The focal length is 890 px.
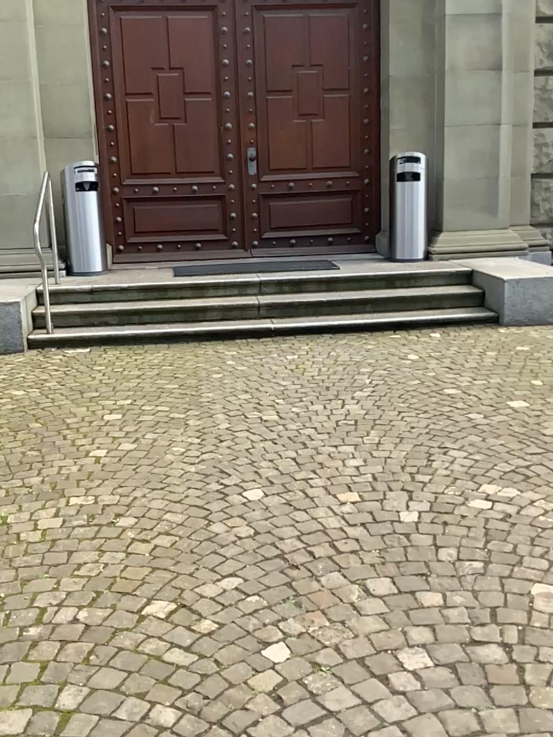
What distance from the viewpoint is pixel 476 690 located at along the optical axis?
2.50 meters

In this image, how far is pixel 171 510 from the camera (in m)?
3.78

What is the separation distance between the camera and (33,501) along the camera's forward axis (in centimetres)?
391

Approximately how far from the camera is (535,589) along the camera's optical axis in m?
3.04

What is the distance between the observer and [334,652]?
270 centimetres

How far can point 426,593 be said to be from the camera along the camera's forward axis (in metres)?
3.03

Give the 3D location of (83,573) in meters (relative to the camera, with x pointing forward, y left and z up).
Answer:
(3.23, 0.69, -0.74)

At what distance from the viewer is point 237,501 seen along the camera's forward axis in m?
3.85

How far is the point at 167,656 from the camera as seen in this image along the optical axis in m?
2.69

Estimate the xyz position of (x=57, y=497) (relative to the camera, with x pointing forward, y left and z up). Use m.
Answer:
(3.95, 0.96, -0.57)

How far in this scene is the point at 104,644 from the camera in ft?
9.07

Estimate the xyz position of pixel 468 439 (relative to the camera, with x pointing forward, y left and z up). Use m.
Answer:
(4.60, -0.99, -0.37)

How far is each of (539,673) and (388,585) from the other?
65cm
